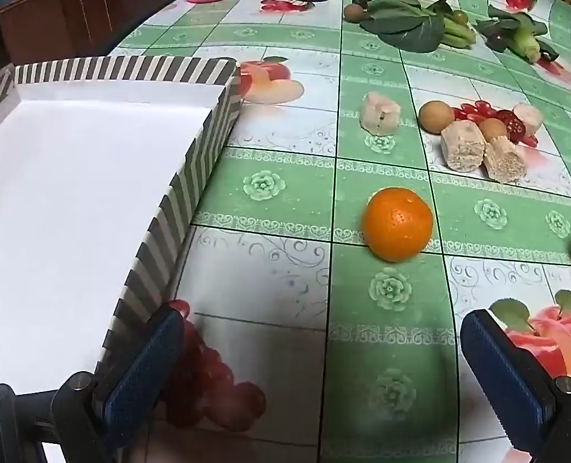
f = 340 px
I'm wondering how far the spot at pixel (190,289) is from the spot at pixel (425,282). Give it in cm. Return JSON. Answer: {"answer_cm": 11.0}
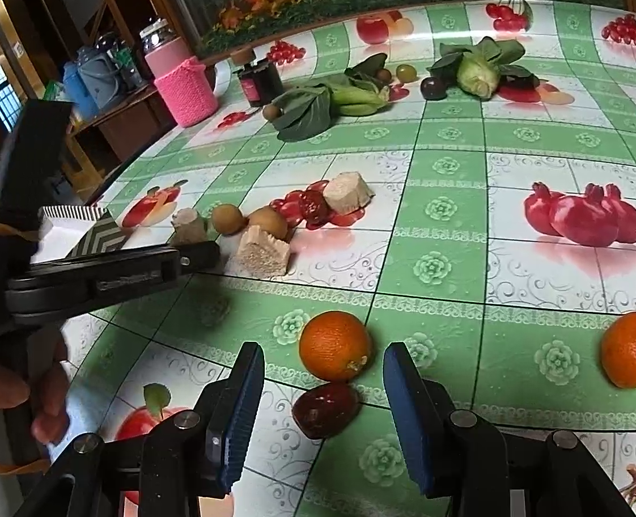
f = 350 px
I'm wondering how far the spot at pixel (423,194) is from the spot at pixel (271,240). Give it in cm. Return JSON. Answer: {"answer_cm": 10.6}
